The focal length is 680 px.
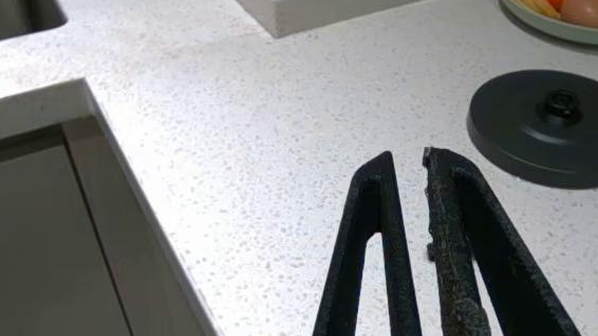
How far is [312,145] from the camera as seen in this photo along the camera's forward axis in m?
0.521

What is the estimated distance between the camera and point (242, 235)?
45.4cm

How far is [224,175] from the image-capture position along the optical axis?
50.0 centimetres

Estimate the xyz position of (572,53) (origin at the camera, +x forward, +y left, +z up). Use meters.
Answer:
(0.607, -0.252, 0.105)

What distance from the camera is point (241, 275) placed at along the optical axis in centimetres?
42.6

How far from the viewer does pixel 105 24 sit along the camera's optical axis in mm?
680

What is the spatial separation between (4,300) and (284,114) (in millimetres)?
381

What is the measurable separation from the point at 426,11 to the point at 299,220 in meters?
0.321

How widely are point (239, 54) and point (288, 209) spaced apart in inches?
8.30

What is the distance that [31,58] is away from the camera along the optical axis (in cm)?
63.4

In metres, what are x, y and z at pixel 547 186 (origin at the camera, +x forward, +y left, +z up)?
(0.469, -0.178, -0.013)

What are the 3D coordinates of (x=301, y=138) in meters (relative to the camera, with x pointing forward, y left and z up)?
(0.528, -0.004, 0.022)

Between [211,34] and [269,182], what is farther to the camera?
[211,34]

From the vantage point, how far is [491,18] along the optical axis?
0.666m

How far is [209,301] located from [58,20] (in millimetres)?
449

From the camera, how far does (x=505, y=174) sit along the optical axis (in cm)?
48.2

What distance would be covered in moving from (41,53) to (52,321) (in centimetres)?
30.5

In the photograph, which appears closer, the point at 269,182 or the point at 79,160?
the point at 269,182

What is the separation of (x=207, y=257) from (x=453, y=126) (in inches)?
8.70

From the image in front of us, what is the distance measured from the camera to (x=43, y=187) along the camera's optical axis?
2.197 ft
